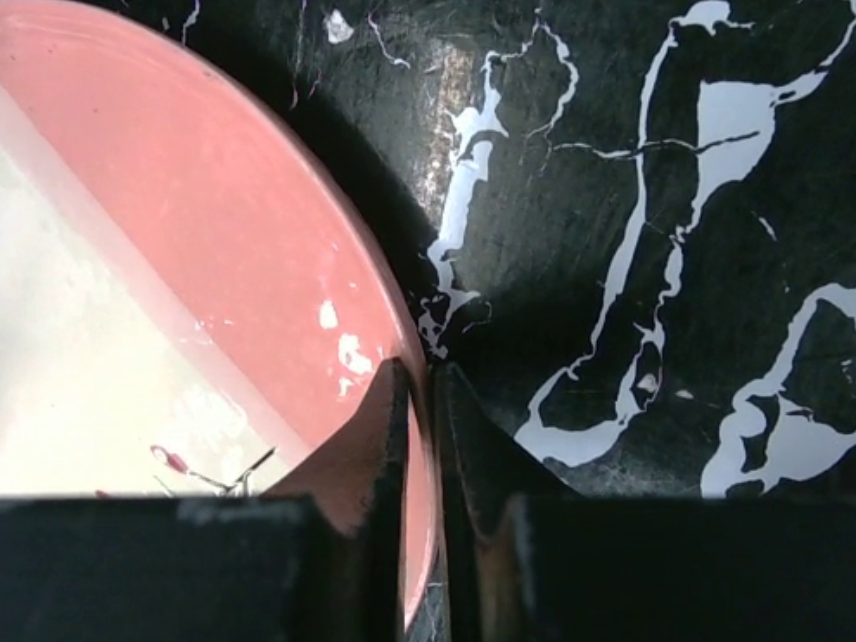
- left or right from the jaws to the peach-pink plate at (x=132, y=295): Left
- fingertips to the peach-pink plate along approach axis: 3 centimeters
